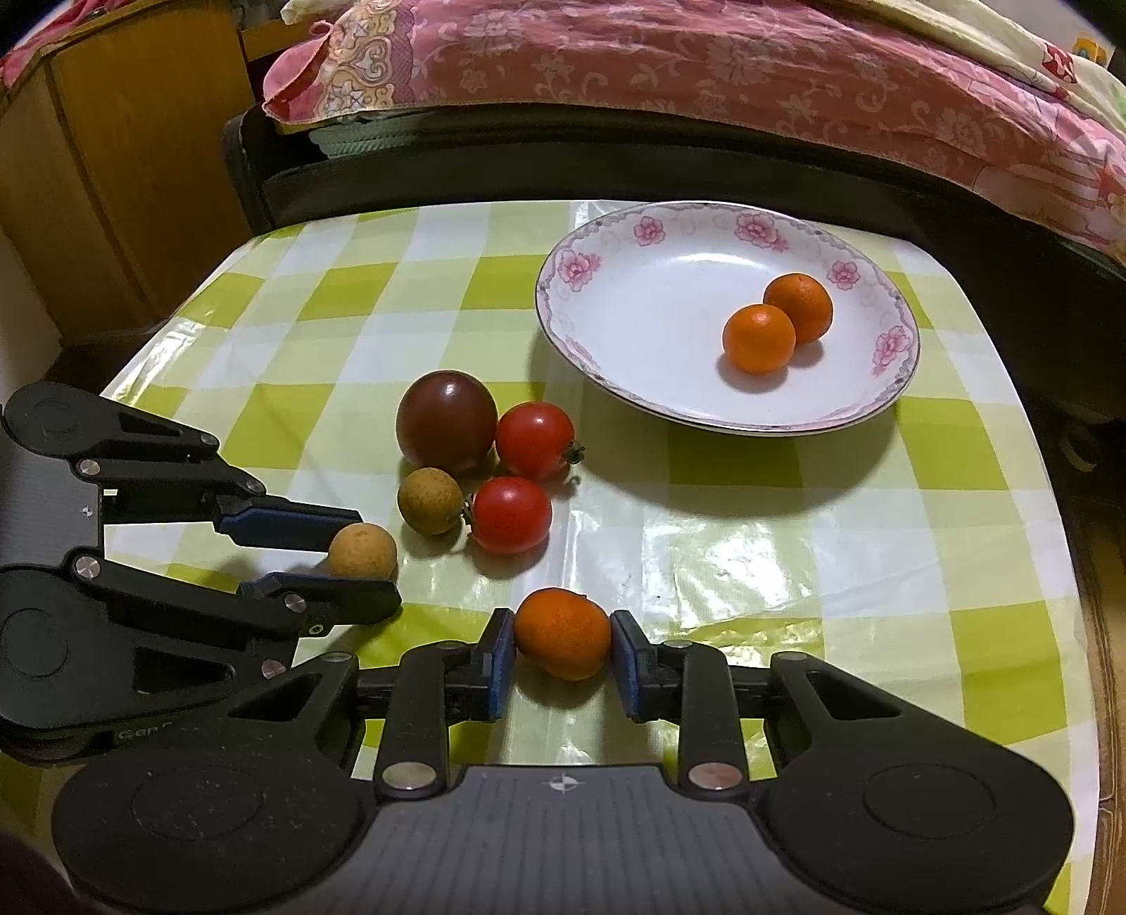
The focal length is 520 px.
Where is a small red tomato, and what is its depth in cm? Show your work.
Pixel: (533, 433)
Edge pixels: (497, 455), (573, 425)
Apparent size = sqrt((573 - 497)^2 + (455 - 425)^2) = 82 px
Real size ≈ 3.1 cm
Depth = focal length * real size / apparent size = 520 * 3.1 / 82 = 19.7 cm
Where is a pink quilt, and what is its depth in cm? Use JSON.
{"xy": [553, 58], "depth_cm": 24.9}
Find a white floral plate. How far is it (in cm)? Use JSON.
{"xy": [639, 293], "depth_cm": 25.6}
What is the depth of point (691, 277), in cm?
26.2
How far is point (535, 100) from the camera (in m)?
0.276
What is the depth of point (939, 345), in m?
0.230
